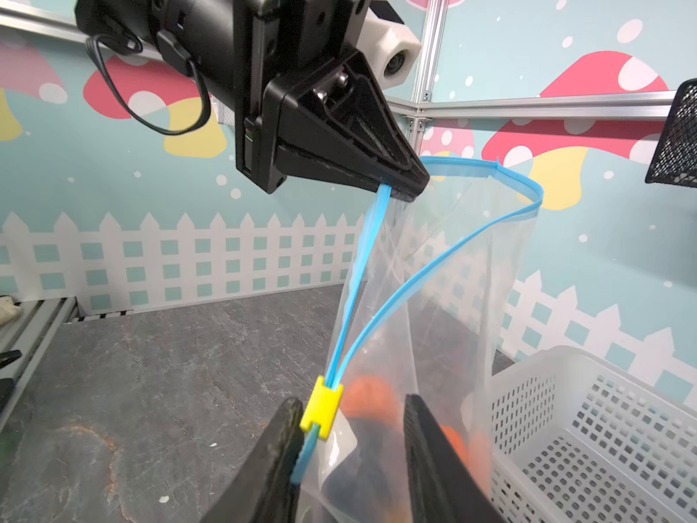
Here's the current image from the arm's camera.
Of the spot at (125, 166) and the spot at (503, 429), the shallower in depth is the spot at (503, 429).
From the viewpoint of this photo, the spot at (601, 262) is 46 cm away.
The range from the camera to the spot at (145, 158) is 53 cm.
Seen from the camera, the spot at (63, 219) lies further off than the spot at (284, 408) by about 42 cm.
The spot at (103, 319) appears at a camera distance of 51 cm.
